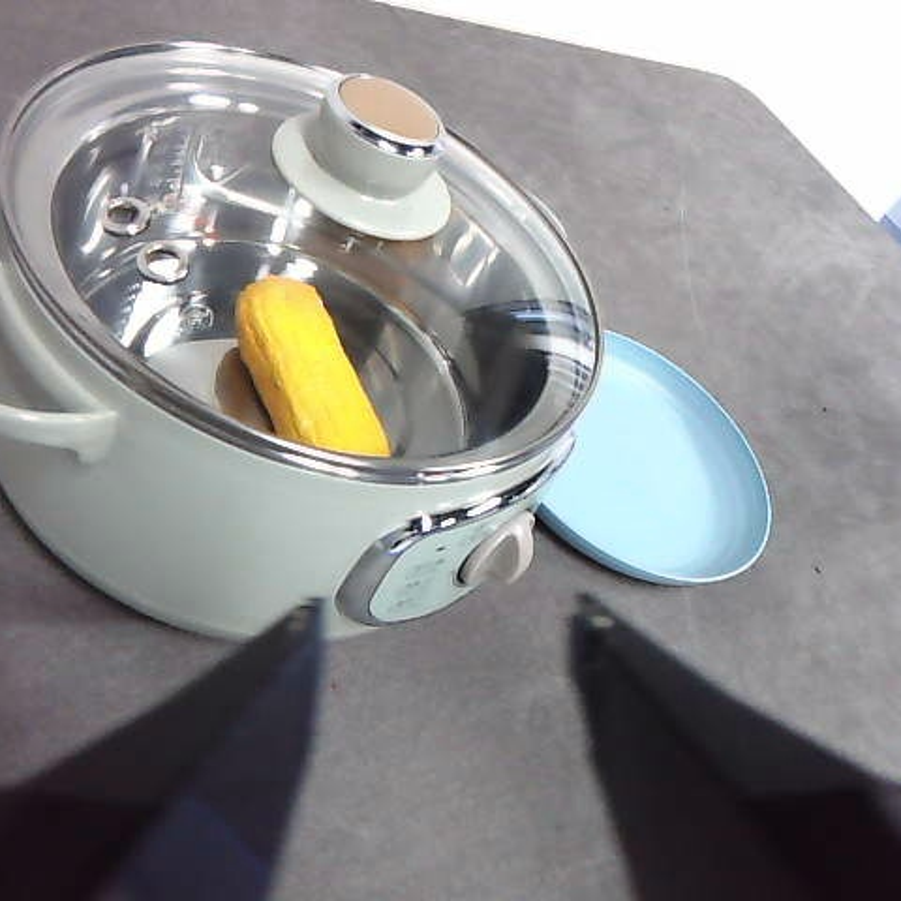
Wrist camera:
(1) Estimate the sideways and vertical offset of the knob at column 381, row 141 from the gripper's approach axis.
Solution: Left 23 mm and up 69 mm
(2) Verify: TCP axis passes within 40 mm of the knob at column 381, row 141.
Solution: No
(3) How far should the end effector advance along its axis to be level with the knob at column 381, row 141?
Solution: Approximately 194 mm
